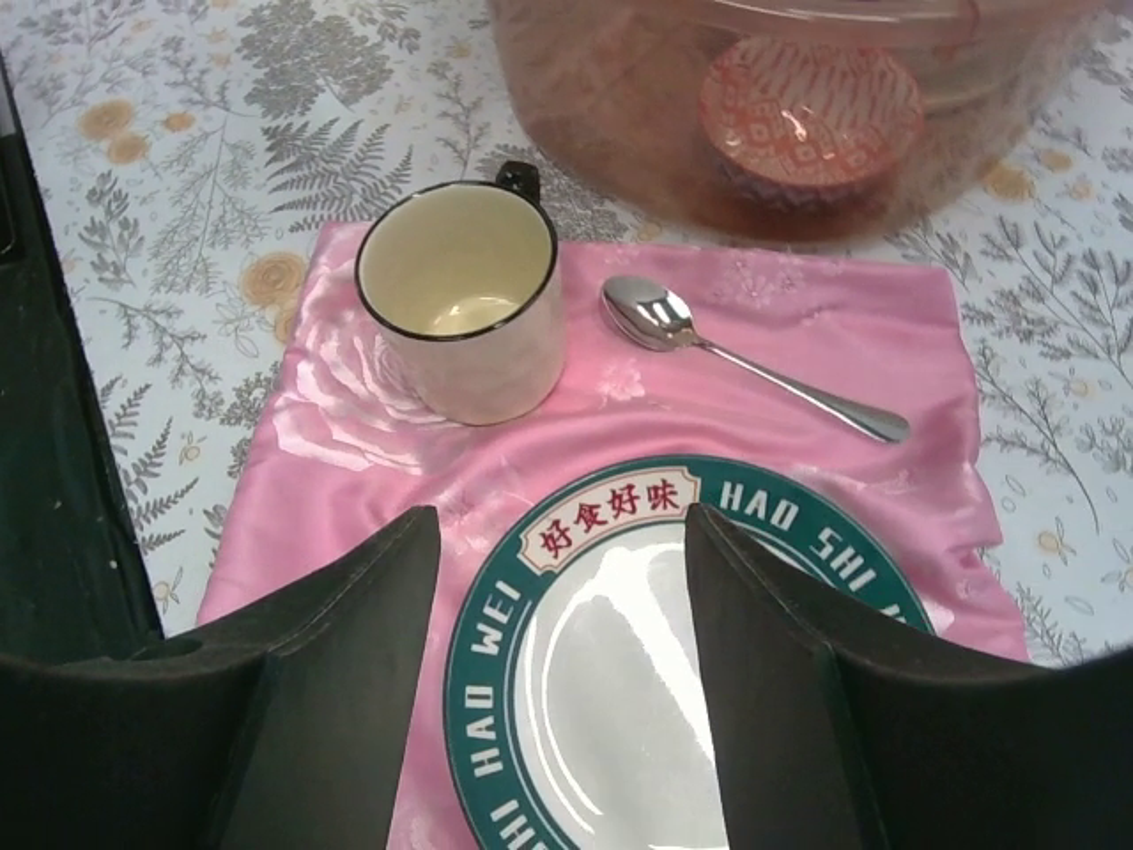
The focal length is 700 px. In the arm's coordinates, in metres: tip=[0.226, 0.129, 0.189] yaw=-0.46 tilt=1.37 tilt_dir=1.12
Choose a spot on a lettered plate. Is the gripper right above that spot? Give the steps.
Lettered plate: at (576, 712)
Spot straight below the gripper: (583, 666)
Error right in the image ≈ -0.003 m
Error up in the image ≈ -0.019 m
Image right, in the arm's axes = (cos(yaw), sin(yaw)) = (cos(-0.46), sin(-0.46)) = (0.896, -0.444)
Image up, in the arm's axes = (-sin(yaw), cos(yaw)) = (0.444, 0.896)
Move = error right · image right + error up · image up = -0.003 · (0.896, -0.444) + (-0.019) · (0.444, 0.896) = (-0.011, -0.016) m
Goal = tip + move = (0.226, 0.129) + (-0.011, -0.016) = (0.215, 0.113) m
Length of the move = √((-0.011)² + (-0.016)²) = 0.019 m
Lined up (within 0.02 m)? 0.019 < 0.02, so yes
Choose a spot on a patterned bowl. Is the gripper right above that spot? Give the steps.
Patterned bowl: at (808, 123)
Spot straight below the gripper: (583, 666)
Error right in the image ≈ 0.108 m
Error up in the image ≈ 0.225 m
Image right, in the arm's axes = (cos(yaw), sin(yaw)) = (cos(-0.46), sin(-0.46)) = (0.896, -0.444)
Image up, in the arm's axes = (-sin(yaw), cos(yaw)) = (0.444, 0.896)
Move = error right · image right + error up · image up = 0.108 · (0.896, -0.444) + 0.225 · (0.444, 0.896) = (0.197, 0.154) m
Goal = tip + move = (0.226, 0.129) + (0.197, 0.154) = (0.423, 0.283) m
Length of the move = √(0.197² + 0.154²) = 0.250 m
Lined up (within 0.02 m)? 0.250 ≥ 0.02, so no
